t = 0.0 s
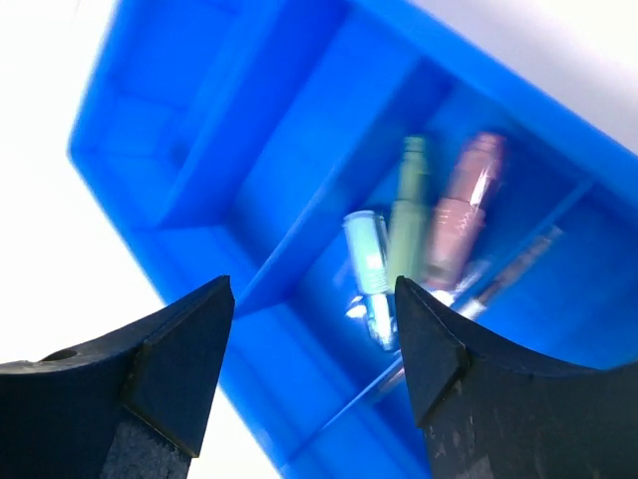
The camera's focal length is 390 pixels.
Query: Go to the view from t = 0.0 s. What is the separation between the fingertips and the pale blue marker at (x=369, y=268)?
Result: It's 78 mm.
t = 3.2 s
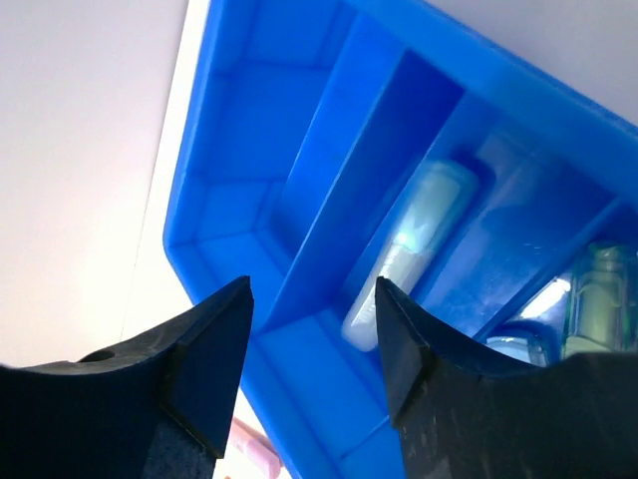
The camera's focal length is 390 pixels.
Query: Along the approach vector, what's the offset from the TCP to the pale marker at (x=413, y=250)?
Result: 38 mm along the approach axis.
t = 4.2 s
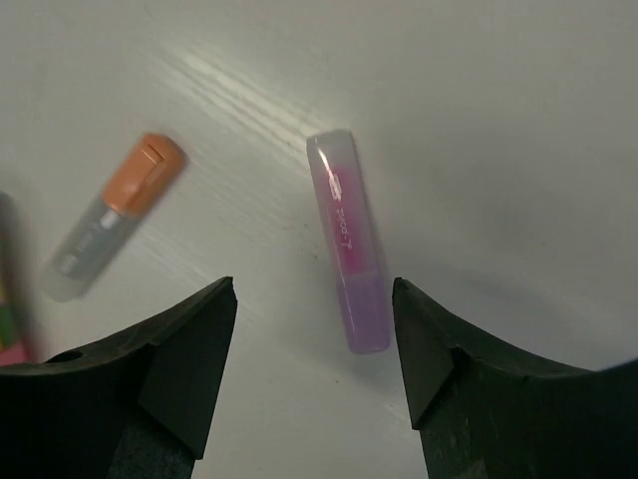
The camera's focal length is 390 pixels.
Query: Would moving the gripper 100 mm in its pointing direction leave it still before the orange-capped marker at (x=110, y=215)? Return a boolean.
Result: False
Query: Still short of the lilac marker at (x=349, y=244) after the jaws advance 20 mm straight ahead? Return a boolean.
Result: True
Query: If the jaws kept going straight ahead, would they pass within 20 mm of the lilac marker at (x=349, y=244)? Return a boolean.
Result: False
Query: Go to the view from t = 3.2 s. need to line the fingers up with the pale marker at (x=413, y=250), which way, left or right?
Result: I'm going with right.
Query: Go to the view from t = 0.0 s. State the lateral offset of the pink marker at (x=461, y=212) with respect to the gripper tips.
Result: Looks like 73 mm to the right.
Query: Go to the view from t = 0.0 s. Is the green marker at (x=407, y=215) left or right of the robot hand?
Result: For the green marker at (x=407, y=215), it's right.
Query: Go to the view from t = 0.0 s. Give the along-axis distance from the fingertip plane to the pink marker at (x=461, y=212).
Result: The pink marker at (x=461, y=212): 55 mm.
